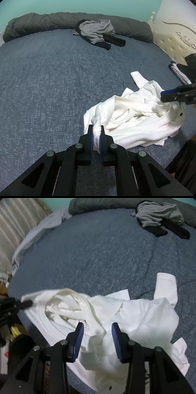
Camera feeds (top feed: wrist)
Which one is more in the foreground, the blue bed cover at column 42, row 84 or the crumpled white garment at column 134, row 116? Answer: crumpled white garment
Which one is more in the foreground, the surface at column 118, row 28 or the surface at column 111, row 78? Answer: surface at column 111, row 78
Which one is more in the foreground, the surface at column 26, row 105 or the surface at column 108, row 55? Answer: surface at column 26, row 105
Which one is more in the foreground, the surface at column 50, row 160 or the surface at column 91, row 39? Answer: surface at column 50, row 160
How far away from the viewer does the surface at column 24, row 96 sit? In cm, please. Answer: 22.2
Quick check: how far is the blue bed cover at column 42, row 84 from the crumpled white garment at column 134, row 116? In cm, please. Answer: 29.2
